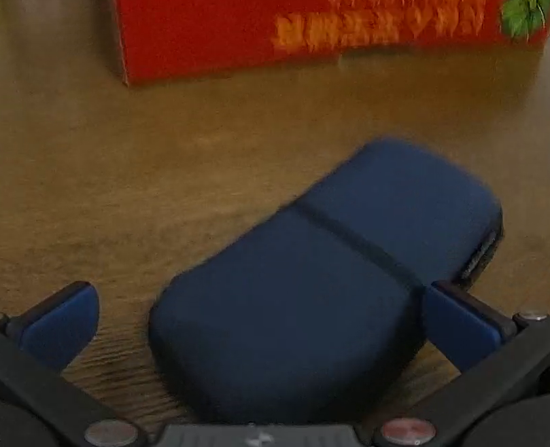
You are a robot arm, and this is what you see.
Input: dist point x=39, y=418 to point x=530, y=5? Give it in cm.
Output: 38.0 cm
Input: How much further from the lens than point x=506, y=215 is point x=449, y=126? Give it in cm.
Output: 4.4 cm
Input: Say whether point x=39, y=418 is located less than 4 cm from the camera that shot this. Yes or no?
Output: no
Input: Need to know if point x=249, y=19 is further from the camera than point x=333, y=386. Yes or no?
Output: yes
